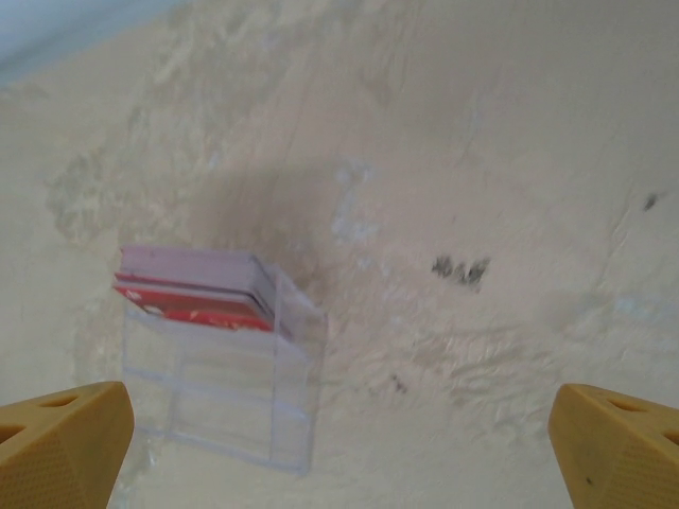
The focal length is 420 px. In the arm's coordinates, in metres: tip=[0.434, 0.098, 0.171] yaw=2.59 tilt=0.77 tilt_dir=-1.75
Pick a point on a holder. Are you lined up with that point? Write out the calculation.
Holder: at (222, 398)
Where the gripper would land if lowered vertically: (433, 373)
Error right in the image: about -0.139 m
Error up in the image: about -0.019 m
Image right, in the arm's axes = (cos(yaw), sin(yaw)) = (cos(2.59), sin(2.59)) = (-0.852, 0.524)
Image up, in the arm's axes = (-sin(yaw), cos(yaw)) = (-0.524, -0.852)
Move = error right * image right + error up * image up = -0.139 * (-0.852, 0.524) + (-0.019) * (-0.524, -0.852) = (0.128, -0.057) m
Goal = tip + move = (0.434, 0.098) + (0.128, -0.057) = (0.562, 0.041) m
Length of the move = sqrt(0.128^2 + (-0.057)^2) = 0.140 m
Lined up (within 0.02 m)? 0.140 >= 0.02, so no
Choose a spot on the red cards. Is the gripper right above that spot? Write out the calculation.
Red cards: at (196, 300)
Where the gripper would land if lowered vertically: (433, 373)
Error right in the image: about -0.105 m
Error up in the image: about 0.037 m
Image right, in the arm's axes = (cos(yaw), sin(yaw)) = (cos(2.59), sin(2.59)) = (-0.852, 0.524)
Image up, in the arm's axes = (-sin(yaw), cos(yaw)) = (-0.524, -0.852)
Move = error right * image right + error up * image up = -0.105 * (-0.852, 0.524) + 0.037 * (-0.524, -0.852) = (0.070, -0.087) m
Goal = tip + move = (0.434, 0.098) + (0.070, -0.087) = (0.504, 0.011) m
Length of the move = sqrt(0.070^2 + (-0.087)^2) = 0.112 m
Lined up (within 0.02 m)? 0.112 >= 0.02, so no
